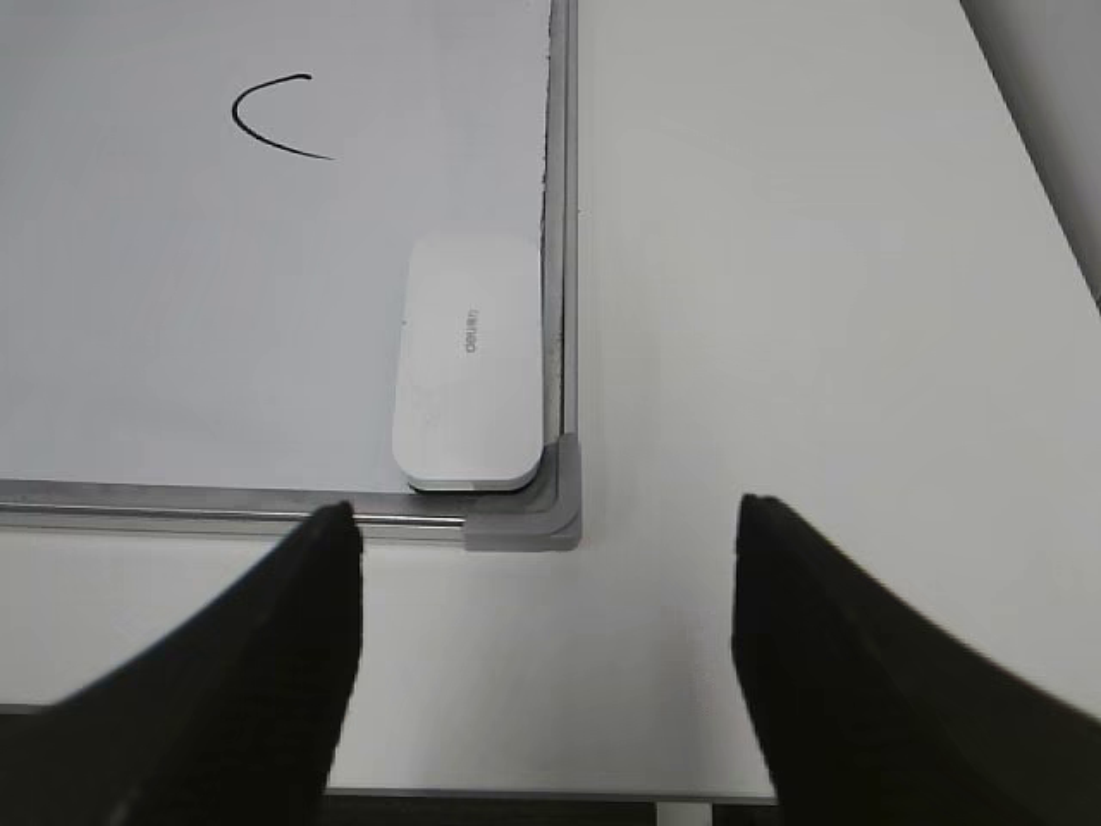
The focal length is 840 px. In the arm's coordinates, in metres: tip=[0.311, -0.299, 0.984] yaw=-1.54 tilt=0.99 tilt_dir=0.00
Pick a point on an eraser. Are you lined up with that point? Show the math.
Eraser: pixel (468, 362)
Where the gripper would land if it went straight down: (510, 772)
Error right in the image ≈ -0.021 m
Error up in the image ≈ 0.171 m
Image right, in the arm's axes = (cos(yaw), sin(yaw)) = (cos(-1.54), sin(-1.54)) = (0.031, -1.000)
Image up, in the arm's axes = (-sin(yaw), cos(yaw)) = (1.000, 0.031)
Move = error right × image right + error up × image up = -0.021 × (0.031, -1.000) + 0.171 × (1.000, 0.031) = (0.170, 0.026) m
Target = tip + move = (0.311, -0.299) + (0.170, 0.026) = (0.481, -0.273) m
Distance to move = √(0.170² + 0.026²) = 0.172 m
Lined up (within 0.02 m)? 0.172 ≥ 0.02, so no
